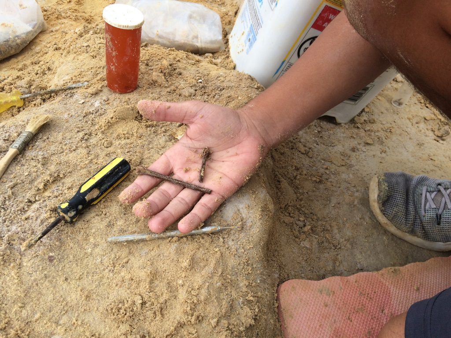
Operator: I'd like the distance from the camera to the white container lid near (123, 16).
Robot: About 23.0 in.
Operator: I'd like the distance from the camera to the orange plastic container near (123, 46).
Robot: About 23.5 in.
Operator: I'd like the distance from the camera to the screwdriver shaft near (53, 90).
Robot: About 25.8 in.
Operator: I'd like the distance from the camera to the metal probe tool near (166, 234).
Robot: About 19.8 in.
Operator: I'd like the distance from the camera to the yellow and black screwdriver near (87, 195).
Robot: About 19.7 in.
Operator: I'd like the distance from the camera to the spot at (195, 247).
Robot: About 19.7 in.
